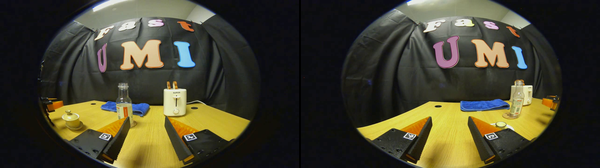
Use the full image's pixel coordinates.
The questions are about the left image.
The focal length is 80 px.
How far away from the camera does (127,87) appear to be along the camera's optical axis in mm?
266

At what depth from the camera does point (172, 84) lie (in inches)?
22.16

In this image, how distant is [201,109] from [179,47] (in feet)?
1.917

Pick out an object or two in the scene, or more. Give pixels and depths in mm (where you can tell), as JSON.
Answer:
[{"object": "wooden table", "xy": [149, 140], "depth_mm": 175}, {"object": "white toaster", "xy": [175, 101], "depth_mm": 340}, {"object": "folded blue towel", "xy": [138, 109], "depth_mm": 406}, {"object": "pale teacup", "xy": [71, 118]}]

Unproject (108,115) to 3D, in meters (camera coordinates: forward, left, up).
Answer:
(0.366, 0.243, -0.196)

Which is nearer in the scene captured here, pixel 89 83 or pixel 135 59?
pixel 135 59

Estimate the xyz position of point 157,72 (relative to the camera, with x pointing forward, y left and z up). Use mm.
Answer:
(576, -57, 126)

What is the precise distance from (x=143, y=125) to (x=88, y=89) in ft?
2.816

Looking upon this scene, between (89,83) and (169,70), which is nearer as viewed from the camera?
(169,70)

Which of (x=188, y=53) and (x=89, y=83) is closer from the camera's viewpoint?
(x=188, y=53)

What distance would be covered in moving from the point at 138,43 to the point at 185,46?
43.5 centimetres

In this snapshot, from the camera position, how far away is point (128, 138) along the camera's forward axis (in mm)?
180

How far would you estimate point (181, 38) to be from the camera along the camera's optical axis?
52.9 centimetres

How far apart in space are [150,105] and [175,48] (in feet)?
1.948

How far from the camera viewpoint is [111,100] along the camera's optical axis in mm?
667

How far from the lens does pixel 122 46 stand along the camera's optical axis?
2.029 feet

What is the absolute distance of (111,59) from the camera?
63.7 cm

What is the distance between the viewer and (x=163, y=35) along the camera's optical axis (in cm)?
55.7
